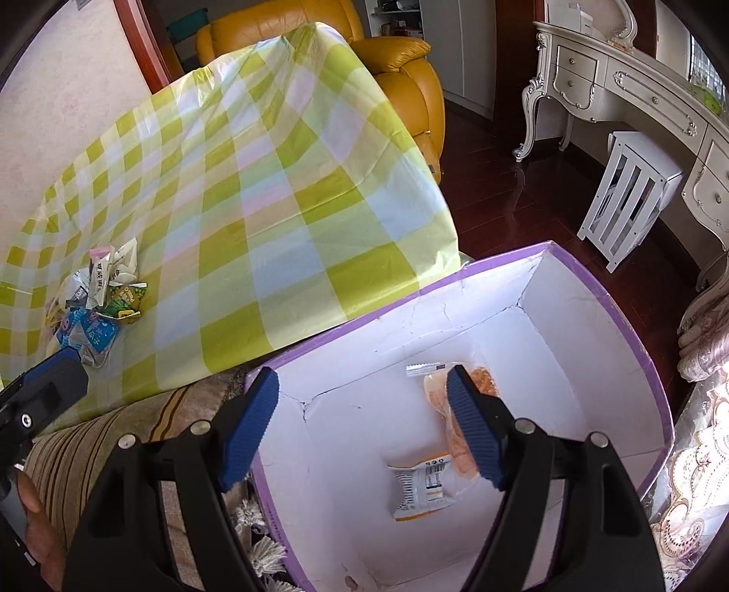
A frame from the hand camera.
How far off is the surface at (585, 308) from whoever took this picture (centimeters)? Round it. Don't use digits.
Twenty centimetres.
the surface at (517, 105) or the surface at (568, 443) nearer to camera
The surface at (568, 443).
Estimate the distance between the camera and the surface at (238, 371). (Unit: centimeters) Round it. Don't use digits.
Twenty-one centimetres.
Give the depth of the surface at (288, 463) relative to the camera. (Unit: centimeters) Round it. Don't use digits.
Twenty centimetres.
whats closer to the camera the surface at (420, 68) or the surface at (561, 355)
The surface at (561, 355).
